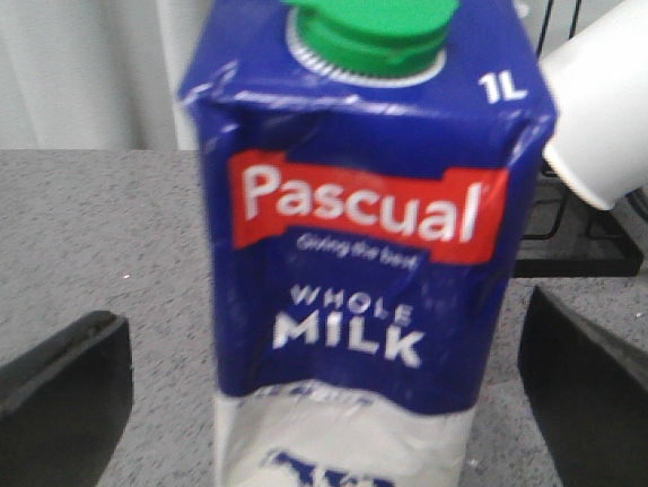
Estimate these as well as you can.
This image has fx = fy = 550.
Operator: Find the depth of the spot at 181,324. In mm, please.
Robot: That's 320 millimeters.
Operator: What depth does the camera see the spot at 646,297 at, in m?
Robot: It's roughly 0.343 meters from the lens.
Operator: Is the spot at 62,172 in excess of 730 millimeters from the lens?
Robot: no
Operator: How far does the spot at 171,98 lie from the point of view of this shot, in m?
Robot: Close to 0.472 meters.
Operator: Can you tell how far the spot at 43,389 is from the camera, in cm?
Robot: Its depth is about 8.3 centimeters.
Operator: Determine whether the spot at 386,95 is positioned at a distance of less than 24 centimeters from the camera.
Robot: yes
